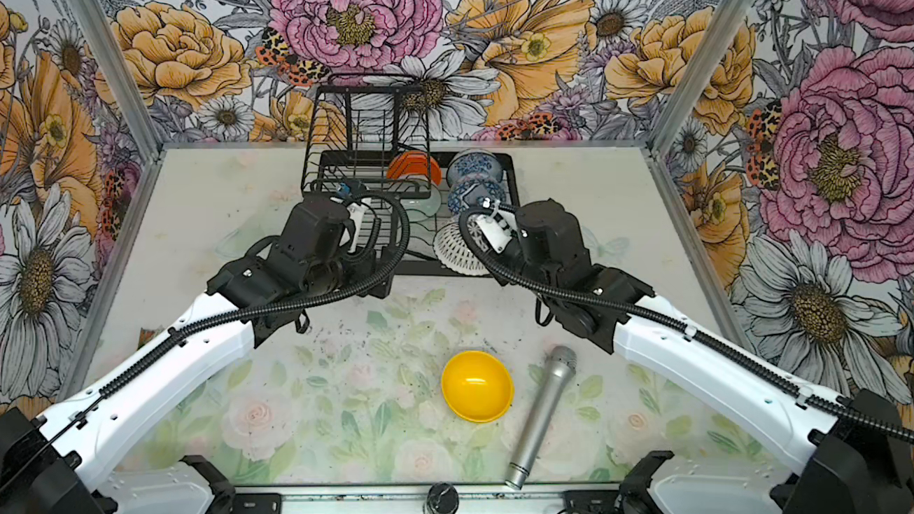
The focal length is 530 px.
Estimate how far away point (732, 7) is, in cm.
98.5
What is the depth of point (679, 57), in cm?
110.5
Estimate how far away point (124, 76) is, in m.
1.101
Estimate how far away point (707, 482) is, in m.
0.576
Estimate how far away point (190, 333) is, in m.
0.490
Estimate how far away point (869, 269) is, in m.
0.741
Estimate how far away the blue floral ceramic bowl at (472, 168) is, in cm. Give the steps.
Actual span ≈ 11.4 cm
Endpoints: (446, 172), (499, 164)
Span in pixels = √((499 - 446)² + (172 - 164)²) = 54 px
Distance from the camera = focal length · actual span / span in pixels = 530 · 11.4 / 54 = 111.9 cm
